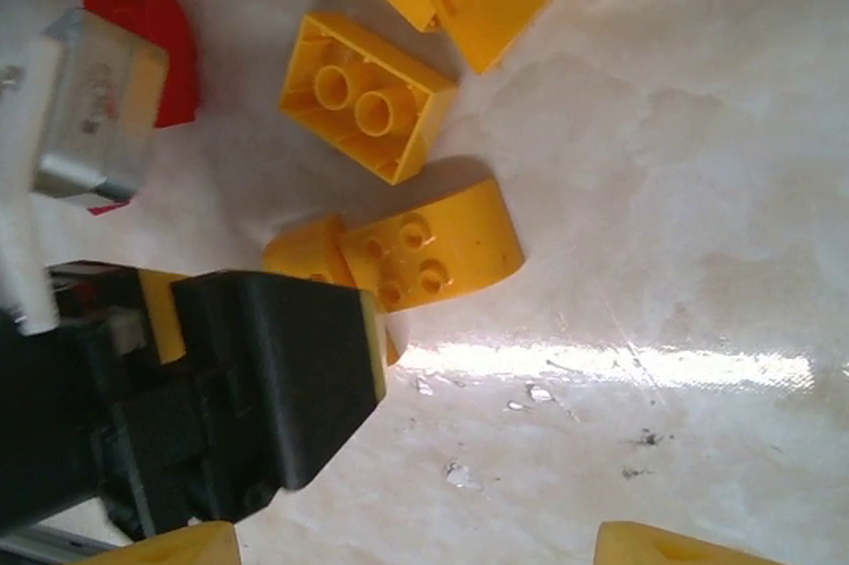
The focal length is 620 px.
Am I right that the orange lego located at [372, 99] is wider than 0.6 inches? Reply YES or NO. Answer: YES.
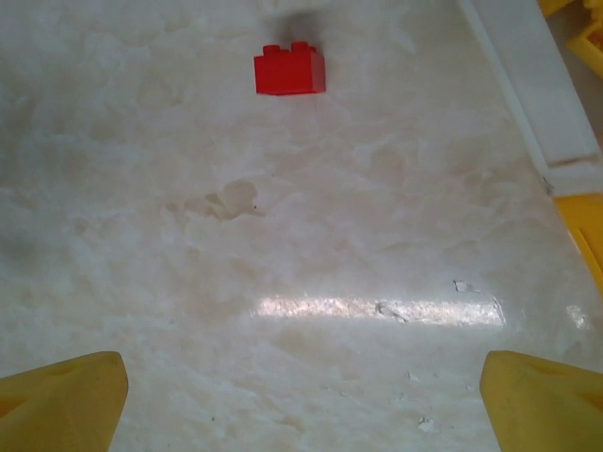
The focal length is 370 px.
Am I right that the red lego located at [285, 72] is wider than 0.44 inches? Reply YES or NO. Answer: YES.
